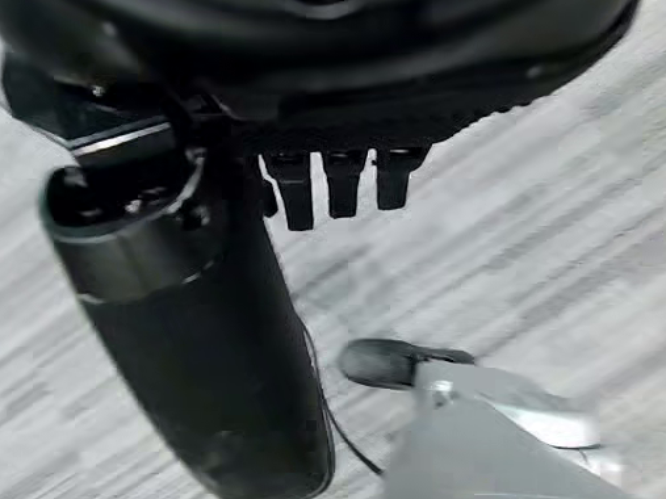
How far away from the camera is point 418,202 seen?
652 mm

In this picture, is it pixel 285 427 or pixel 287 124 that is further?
pixel 285 427

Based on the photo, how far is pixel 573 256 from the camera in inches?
24.94

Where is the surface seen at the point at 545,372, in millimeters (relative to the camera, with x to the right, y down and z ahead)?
(317, 184, 620)

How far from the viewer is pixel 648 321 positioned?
0.621 metres

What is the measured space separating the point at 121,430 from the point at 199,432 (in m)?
0.690

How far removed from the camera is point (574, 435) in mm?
351

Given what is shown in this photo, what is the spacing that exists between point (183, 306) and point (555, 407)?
382 millimetres

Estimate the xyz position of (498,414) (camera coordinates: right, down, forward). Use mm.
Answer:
(114, 114, 283)

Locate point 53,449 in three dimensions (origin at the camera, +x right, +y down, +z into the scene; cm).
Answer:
(-48.4, 34.6, 64.9)

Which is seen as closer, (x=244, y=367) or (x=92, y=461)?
(x=244, y=367)

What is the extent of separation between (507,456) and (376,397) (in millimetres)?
436

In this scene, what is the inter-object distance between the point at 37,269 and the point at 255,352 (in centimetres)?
79.9

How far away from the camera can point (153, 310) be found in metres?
0.074

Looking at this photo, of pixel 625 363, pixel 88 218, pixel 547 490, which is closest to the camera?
pixel 88 218

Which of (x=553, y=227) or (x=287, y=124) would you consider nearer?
(x=287, y=124)

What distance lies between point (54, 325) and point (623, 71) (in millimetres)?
1033

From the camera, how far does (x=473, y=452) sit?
0.216 meters

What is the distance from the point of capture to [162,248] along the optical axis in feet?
0.223

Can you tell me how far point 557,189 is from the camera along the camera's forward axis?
0.644 metres

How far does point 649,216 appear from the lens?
63.3 centimetres

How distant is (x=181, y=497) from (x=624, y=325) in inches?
29.09

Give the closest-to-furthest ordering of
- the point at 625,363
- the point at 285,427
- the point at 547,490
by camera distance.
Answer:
the point at 285,427
the point at 547,490
the point at 625,363
